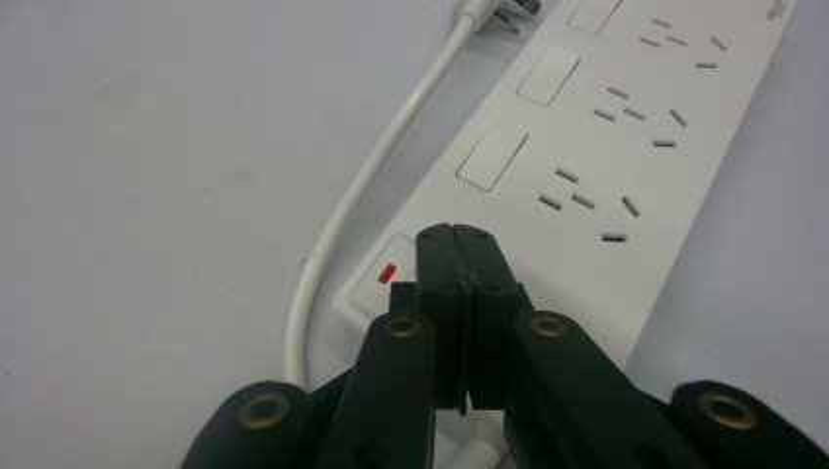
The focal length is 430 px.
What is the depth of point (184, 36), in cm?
22.3
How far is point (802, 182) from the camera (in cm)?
17.0
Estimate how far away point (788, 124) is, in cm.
18.1
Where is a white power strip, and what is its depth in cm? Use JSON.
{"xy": [577, 167], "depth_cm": 15.0}
